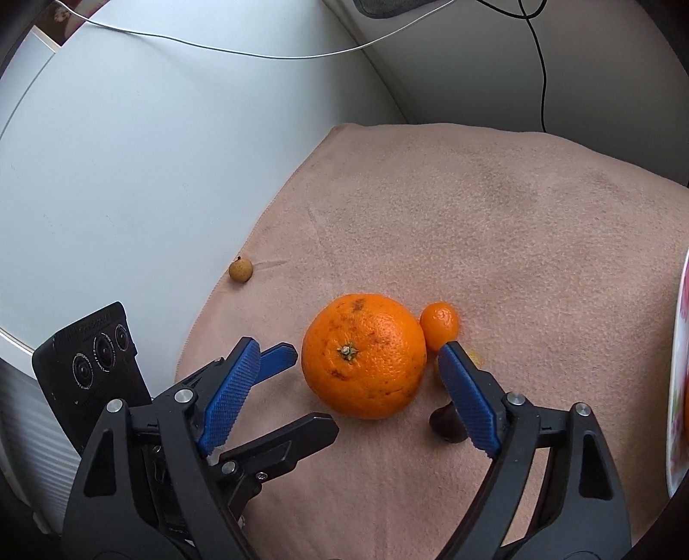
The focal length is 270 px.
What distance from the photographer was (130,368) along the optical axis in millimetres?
122

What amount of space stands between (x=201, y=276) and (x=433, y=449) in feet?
1.001

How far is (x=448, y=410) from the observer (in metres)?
0.115

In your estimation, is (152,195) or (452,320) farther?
(152,195)

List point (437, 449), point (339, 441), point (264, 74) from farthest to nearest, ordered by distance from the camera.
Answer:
point (264, 74), point (339, 441), point (437, 449)

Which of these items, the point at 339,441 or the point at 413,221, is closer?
the point at 339,441

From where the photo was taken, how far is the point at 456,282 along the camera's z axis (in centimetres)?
16.1

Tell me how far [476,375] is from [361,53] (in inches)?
18.27

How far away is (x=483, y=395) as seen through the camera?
0.237ft

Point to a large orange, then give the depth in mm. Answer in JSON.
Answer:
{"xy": [364, 356], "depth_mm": 123}

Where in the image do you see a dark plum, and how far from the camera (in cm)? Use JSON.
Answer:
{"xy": [448, 424], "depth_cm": 11.0}

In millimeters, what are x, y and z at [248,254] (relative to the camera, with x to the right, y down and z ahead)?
(-122, -22, 314)

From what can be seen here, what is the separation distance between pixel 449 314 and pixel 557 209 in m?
0.108

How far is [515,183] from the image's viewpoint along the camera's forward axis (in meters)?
0.161

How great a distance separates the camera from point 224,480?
0.071 meters

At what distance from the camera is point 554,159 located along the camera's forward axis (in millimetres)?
146

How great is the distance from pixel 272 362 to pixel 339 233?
12.9 cm

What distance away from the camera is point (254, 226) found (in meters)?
0.327

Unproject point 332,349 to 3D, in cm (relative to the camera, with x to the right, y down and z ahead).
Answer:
(-0.7, 3.9, 12.9)

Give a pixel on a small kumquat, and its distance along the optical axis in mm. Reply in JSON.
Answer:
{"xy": [439, 325], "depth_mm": 140}

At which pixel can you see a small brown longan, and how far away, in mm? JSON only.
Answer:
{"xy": [240, 270], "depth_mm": 289}
